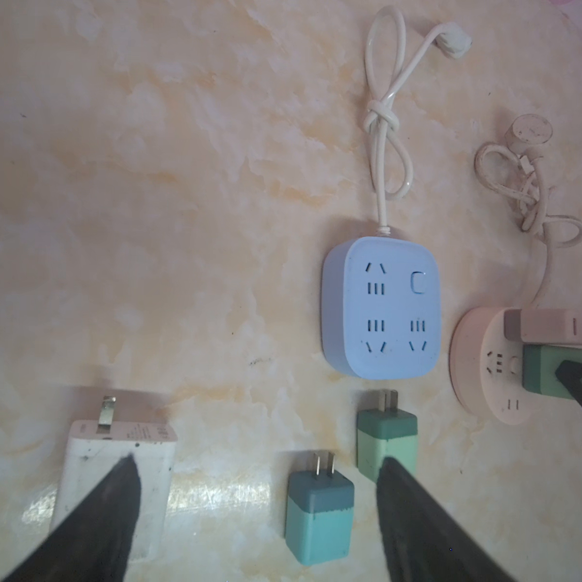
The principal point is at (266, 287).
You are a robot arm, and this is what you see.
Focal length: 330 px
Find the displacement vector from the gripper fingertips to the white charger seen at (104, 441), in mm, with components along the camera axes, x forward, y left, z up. (66, 73, -18)
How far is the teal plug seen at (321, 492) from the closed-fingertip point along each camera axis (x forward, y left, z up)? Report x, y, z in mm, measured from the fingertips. (121, -45, -74)
